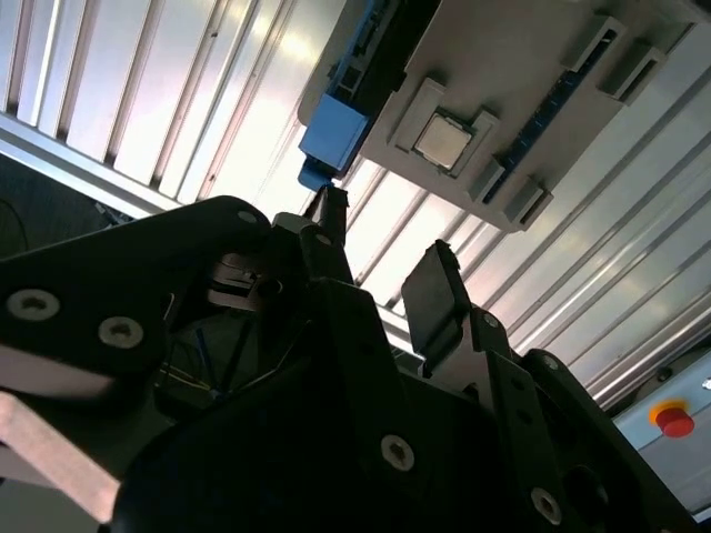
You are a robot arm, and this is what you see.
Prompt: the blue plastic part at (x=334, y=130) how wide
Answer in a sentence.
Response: The blue plastic part at (x=334, y=130) is approximately 2 centimetres in width.

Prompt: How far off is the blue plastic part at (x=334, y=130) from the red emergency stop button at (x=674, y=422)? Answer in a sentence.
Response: The segment joining the red emergency stop button at (x=674, y=422) and the blue plastic part at (x=334, y=130) has a length of 44 centimetres.

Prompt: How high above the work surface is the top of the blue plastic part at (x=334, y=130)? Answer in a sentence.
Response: The top of the blue plastic part at (x=334, y=130) is 16 centimetres above the work surface.

